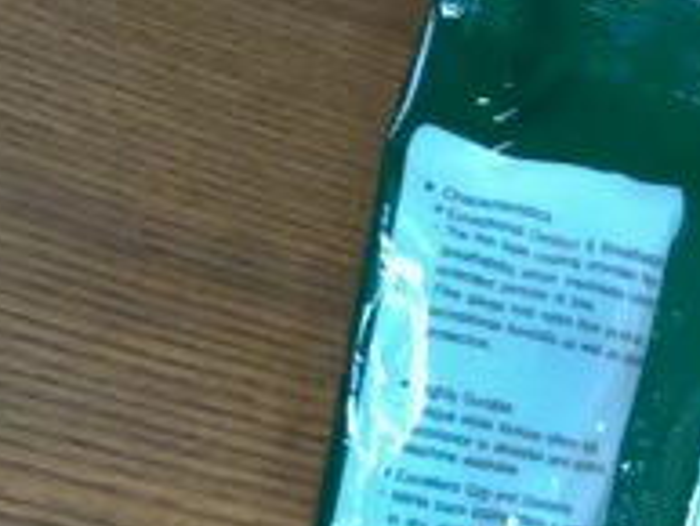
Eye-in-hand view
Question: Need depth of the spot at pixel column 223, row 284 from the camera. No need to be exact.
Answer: approximately 20 cm

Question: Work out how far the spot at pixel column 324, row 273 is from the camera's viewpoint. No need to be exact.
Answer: approximately 21 cm

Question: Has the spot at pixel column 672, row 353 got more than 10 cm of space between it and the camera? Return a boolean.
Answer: true

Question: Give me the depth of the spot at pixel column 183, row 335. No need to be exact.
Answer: approximately 20 cm

